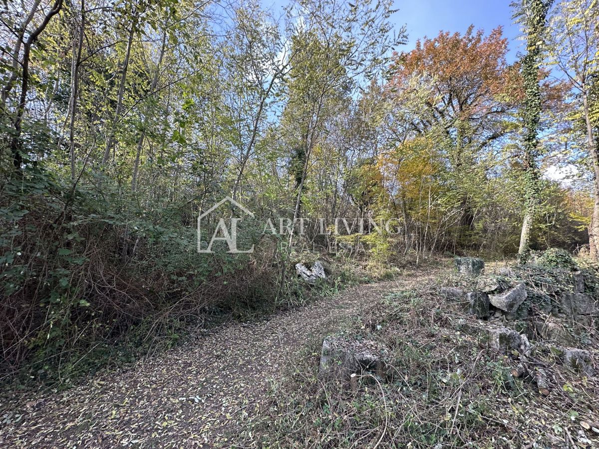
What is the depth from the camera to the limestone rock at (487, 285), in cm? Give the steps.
Edge pixels: (476, 286), (501, 286)
Real span across the line of sight ≈ 29.0 cm
Span in the image = 501 - 476 = 25 px
Focal length ≈ 220 px
Distance = focal length · real span / span in the image = 220 · 29.0 / 25 = 255.2 cm
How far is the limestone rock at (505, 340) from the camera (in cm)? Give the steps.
Edge pixels: (488, 339), (520, 339)
Real span across the line of sight ≈ 25.8 cm
Span in the image = 520 - 488 = 32 px
Distance = focal length · real span / span in the image = 220 · 25.8 / 32 = 177.4 cm
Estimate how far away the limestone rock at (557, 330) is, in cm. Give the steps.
Edge pixels: (535, 327), (574, 338)
Real span across the line of sight ≈ 39.0 cm
Span in the image = √((574 - 535)² + (338 - 327)²) = 41 px
Distance = focal length · real span / span in the image = 220 · 39.0 / 41 = 209.3 cm
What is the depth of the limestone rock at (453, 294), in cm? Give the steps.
Edge pixels: (440, 290), (466, 294)
Real span across the line of sight ≈ 29.5 cm
Span in the image = √((466 - 440)² + (294 - 290)²) = 26 px
Distance = focal length · real span / span in the image = 220 · 29.5 / 26 = 249.6 cm
